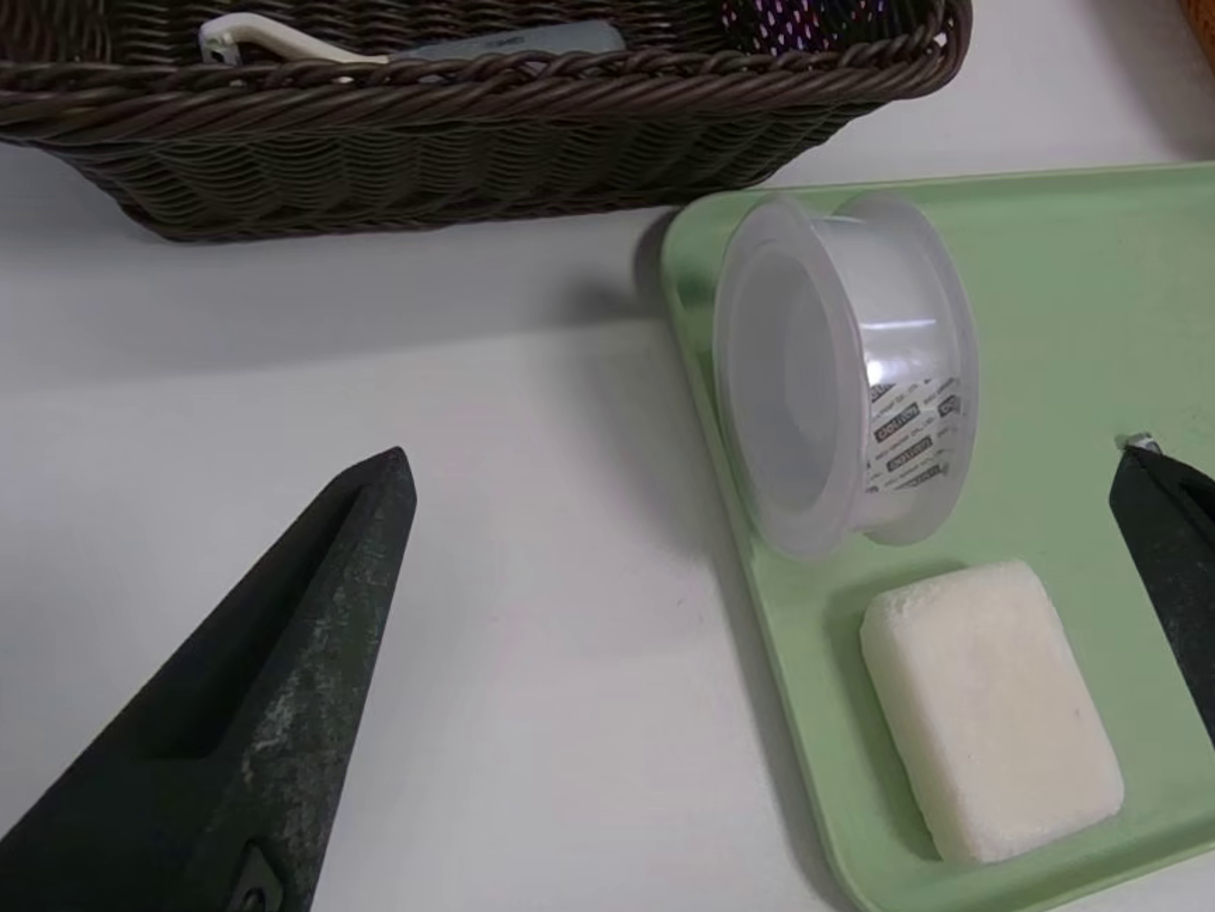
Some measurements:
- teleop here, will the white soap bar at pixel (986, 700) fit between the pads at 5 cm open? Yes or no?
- No.
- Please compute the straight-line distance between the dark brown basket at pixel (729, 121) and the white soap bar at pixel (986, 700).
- Somewhere around 19.2 cm.
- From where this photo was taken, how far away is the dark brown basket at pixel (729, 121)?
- Estimated at 27.4 cm.
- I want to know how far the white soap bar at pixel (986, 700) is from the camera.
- Depth: 27.5 cm.
